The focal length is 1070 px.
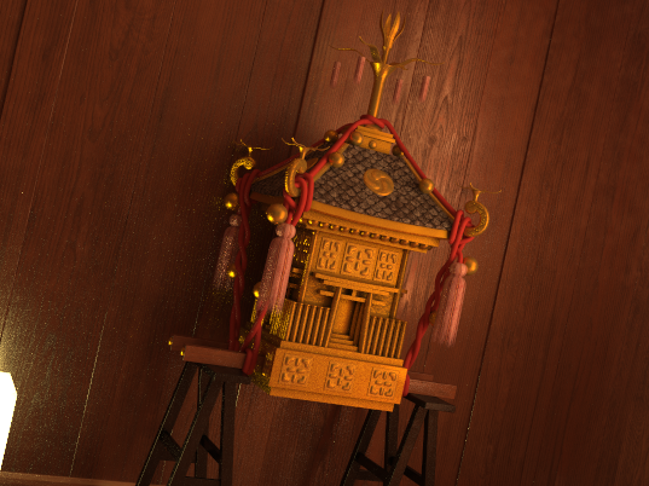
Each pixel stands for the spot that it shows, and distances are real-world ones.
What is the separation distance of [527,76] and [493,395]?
110cm

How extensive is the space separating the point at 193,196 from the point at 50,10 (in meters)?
0.64

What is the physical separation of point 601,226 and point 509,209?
382 millimetres

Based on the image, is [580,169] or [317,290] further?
[580,169]

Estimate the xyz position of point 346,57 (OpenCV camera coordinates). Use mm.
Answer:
(69, -579, 3362)

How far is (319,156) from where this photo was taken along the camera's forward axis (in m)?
3.04

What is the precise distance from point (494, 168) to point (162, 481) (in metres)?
1.44

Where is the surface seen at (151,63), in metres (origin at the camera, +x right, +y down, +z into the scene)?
(-0.49, -0.52, 3.19)

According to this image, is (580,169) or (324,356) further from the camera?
(580,169)

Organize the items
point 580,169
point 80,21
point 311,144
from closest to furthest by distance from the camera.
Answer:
point 80,21, point 311,144, point 580,169

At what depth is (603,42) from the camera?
3.67m

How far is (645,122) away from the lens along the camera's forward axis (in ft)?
12.3

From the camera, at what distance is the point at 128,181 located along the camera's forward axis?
3196mm

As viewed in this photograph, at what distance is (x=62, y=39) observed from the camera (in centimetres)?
310

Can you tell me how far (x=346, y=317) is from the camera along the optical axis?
2984mm

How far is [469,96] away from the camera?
3.52m

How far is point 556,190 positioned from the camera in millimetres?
3650

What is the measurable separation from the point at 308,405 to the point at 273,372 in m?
0.60

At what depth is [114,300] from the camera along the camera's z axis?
3211 mm

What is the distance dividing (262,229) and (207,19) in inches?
25.2

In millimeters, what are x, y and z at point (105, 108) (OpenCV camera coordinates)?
(-611, -383, 3161)

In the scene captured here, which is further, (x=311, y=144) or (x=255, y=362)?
(x=311, y=144)

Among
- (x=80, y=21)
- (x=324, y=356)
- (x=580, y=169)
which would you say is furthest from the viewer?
(x=580, y=169)
